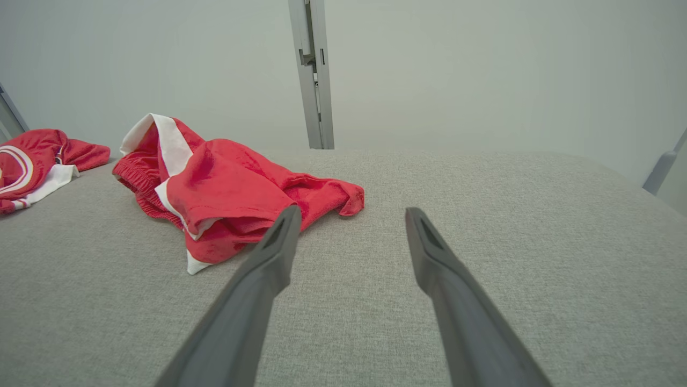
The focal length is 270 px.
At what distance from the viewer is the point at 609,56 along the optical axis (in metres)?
0.585

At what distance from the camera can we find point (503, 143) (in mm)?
720

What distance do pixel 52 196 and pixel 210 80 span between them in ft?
1.520

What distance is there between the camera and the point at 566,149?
0.709 m

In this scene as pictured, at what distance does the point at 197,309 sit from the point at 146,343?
0.039m

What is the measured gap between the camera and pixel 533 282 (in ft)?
0.693

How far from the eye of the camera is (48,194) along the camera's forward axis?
37.8cm

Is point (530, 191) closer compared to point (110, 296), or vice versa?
point (110, 296)

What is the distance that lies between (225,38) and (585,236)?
2.584ft

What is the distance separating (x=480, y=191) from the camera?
0.321 m

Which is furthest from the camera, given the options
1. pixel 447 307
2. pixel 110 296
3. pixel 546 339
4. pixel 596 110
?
pixel 596 110

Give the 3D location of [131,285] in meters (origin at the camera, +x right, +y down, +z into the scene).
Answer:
(-0.187, 0.083, 0.229)

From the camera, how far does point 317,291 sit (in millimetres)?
213

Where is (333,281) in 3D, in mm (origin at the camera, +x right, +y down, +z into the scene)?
(-8, 75, 220)

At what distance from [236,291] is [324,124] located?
28.07 inches

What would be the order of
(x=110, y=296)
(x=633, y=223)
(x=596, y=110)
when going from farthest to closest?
(x=596, y=110)
(x=633, y=223)
(x=110, y=296)

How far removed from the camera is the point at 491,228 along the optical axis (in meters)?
0.265

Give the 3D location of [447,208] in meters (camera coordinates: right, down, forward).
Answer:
(0.115, 0.019, 0.292)

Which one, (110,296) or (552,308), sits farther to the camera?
(110,296)

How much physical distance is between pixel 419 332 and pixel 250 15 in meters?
0.728

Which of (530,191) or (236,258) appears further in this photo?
(530,191)

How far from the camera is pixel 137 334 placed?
0.194 metres

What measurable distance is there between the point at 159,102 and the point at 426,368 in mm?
910
